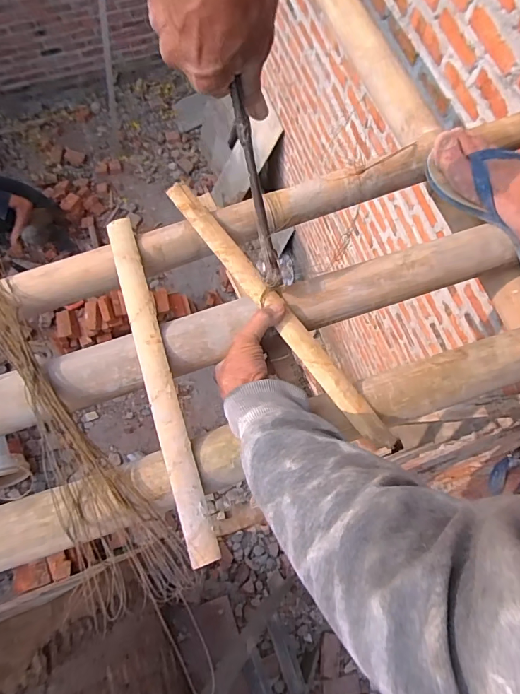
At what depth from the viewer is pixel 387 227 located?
1611 mm

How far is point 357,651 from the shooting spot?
20.8 centimetres

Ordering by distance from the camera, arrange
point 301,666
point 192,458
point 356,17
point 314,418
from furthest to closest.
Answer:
point 301,666 > point 356,17 > point 192,458 > point 314,418

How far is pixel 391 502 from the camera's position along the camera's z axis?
0.813 feet

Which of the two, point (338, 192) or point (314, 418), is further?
point (338, 192)

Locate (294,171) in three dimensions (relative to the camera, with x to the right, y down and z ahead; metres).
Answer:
(0.213, -1.081, 2.593)

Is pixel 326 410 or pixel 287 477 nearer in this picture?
pixel 287 477

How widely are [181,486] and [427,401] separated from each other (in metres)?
0.28

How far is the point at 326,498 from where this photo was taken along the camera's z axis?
0.879 ft

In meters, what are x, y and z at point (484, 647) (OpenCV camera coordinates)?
(0.091, 0.122, 0.165)

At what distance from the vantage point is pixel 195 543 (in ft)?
1.30

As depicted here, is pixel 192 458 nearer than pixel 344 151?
Yes

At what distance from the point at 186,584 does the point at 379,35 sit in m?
0.91

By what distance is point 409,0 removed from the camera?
1.07 m

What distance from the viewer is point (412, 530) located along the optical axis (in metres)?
0.23

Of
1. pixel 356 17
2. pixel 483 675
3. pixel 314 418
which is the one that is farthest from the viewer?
pixel 356 17

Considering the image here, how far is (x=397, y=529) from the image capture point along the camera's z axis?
232 mm

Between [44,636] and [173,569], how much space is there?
3.485 feet

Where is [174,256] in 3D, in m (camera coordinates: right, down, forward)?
(-0.108, -0.114, 0.532)

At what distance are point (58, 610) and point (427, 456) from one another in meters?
1.19

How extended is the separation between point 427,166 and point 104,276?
0.45 m

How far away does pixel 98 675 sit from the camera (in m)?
1.46

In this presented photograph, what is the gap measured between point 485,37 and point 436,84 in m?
0.20
